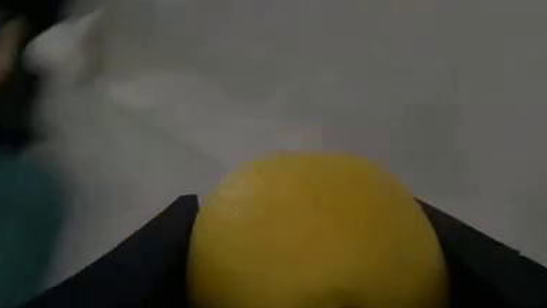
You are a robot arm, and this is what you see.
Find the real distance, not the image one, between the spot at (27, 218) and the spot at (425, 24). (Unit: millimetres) approx 411 millimetres
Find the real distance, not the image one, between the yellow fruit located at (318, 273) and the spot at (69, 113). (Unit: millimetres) approx 491 millimetres
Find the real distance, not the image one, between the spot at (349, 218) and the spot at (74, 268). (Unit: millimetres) approx 454 millimetres
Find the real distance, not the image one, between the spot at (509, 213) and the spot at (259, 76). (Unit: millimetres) approx 184 millimetres
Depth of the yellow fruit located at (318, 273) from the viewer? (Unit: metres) The yellow fruit located at (318, 273) sits about 0.070 metres away.
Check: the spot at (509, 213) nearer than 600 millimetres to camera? yep
